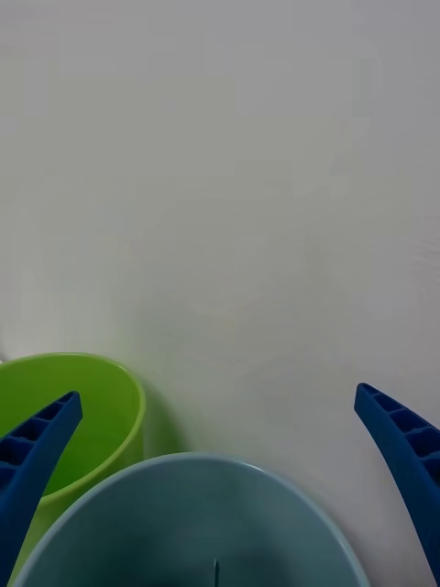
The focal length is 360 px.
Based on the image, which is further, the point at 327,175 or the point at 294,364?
the point at 294,364

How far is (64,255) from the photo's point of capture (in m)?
0.381

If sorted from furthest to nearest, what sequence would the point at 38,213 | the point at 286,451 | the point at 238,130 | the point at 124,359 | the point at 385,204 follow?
the point at 38,213
the point at 124,359
the point at 286,451
the point at 238,130
the point at 385,204

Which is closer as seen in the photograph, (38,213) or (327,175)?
(327,175)

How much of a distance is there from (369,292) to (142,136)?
18.0 cm

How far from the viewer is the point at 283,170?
0.178 meters

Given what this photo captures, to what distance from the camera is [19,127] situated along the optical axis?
1.233ft

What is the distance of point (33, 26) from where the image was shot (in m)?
0.303

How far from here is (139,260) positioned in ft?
0.941

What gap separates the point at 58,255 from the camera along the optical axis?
0.394 meters

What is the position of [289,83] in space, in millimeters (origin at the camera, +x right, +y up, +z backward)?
(34, 98, -164)

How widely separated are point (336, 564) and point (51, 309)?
39.4 centimetres

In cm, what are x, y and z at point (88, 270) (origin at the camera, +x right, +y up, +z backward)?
(-12.5, 2.6, -35.3)

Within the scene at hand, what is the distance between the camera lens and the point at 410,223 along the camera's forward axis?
0.146 metres

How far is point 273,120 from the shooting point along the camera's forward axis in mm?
174

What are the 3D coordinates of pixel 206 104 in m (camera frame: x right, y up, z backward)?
(-0.005, 0.107, -0.199)

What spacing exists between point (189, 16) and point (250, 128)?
7.3 cm

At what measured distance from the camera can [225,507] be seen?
0.239 metres

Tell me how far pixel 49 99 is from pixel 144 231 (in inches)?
6.51

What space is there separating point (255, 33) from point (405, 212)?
11.0 cm

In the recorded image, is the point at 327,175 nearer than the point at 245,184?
Yes

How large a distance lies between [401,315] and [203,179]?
132mm

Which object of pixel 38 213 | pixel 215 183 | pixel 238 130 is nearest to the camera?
pixel 238 130
